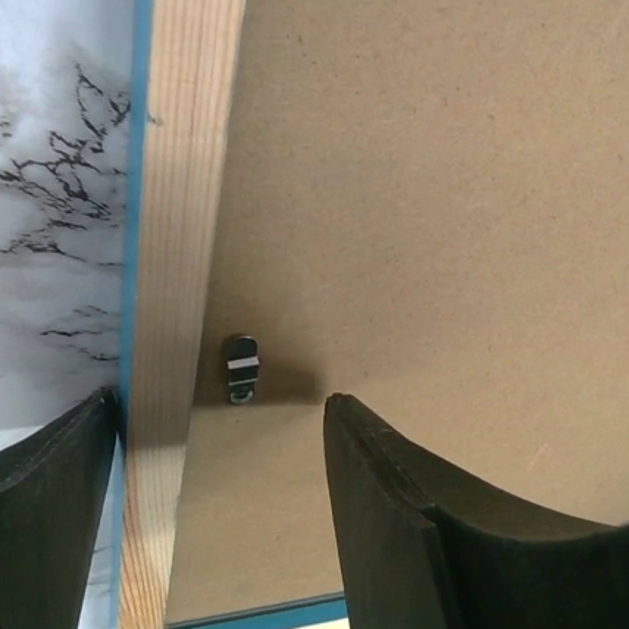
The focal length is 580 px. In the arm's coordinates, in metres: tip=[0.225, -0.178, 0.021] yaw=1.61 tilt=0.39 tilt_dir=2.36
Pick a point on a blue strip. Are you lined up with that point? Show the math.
Blue strip: at (259, 623)
Spot straight below the gripper: (215, 388)
Gap right in the picture ≈ 0.014 m
Gap up in the picture ≈ -0.132 m
Picture right, in the arm's axes = (cos(yaw), sin(yaw)) = (cos(1.61), sin(1.61)) = (-0.039, 0.999)
Picture up, in the arm's axes = (-sin(yaw), cos(yaw)) = (-0.999, -0.039)
Move = gap right * picture right + gap up * picture up = 0.014 * (-0.039, 0.999) + (-0.132) * (-0.999, -0.039) = (0.131, 0.019) m
Goal = tip + move = (0.225, -0.178) + (0.131, 0.019) = (0.356, -0.159) m
Distance to move = sqrt(0.131^2 + 0.019^2) = 0.132 m
Lined up (within 0.02 m)? 0.132 >= 0.02, so no
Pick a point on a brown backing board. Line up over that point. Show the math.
Brown backing board: at (465, 241)
Spot straight below the gripper: (215, 388)
Gap right in the picture ≈ 0.067 m
Gap up in the picture ≈ 0.034 m
Picture right, in the arm's axes = (cos(yaw), sin(yaw)) = (cos(1.61), sin(1.61)) = (-0.039, 0.999)
Picture up, in the arm's axes = (-sin(yaw), cos(yaw)) = (-0.999, -0.039)
Move = gap right * picture right + gap up * picture up = 0.067 * (-0.039, 0.999) + 0.034 * (-0.999, -0.039) = (-0.037, 0.066) m
Goal = tip + move = (0.225, -0.178) + (-0.037, 0.066) = (0.188, -0.112) m
Distance to move = sqrt((-0.037)^2 + 0.066^2) = 0.076 m
Already lined up (within 0.02 m)? 0.076 >= 0.02, so no
